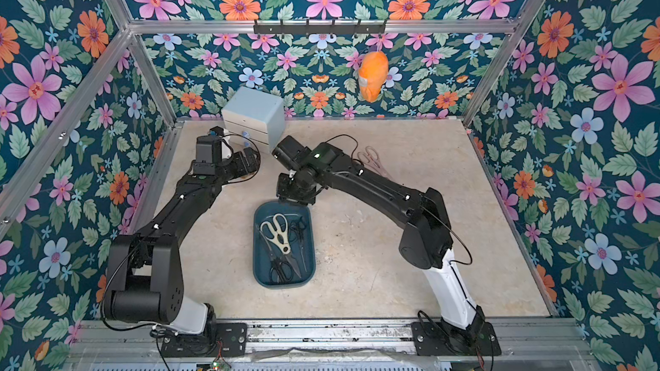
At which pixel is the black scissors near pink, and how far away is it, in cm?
(299, 225), 93.4 cm
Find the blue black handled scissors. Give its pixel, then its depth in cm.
(277, 272), 84.6 cm
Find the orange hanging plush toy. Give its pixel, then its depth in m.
(373, 76), 0.988 m
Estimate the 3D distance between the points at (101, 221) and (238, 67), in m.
0.635
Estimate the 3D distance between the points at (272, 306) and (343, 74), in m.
0.778
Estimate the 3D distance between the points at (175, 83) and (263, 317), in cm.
84.1
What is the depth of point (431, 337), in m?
0.751
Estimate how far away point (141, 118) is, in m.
1.085
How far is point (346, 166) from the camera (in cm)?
61.1
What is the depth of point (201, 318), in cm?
64.0
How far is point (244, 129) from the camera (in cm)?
105.6
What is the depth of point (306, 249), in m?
0.889
